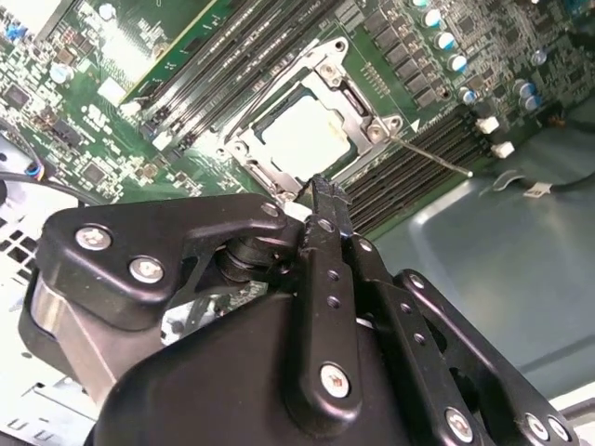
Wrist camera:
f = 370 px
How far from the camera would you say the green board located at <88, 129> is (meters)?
About 0.225 meters

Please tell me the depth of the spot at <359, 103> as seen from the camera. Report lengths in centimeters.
About 21.4 centimeters

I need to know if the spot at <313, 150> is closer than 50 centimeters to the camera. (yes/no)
Yes

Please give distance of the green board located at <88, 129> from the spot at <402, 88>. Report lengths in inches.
About 7.5 inches

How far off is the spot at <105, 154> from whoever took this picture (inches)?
About 9.2 inches

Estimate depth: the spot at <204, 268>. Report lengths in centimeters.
About 10.5 centimeters

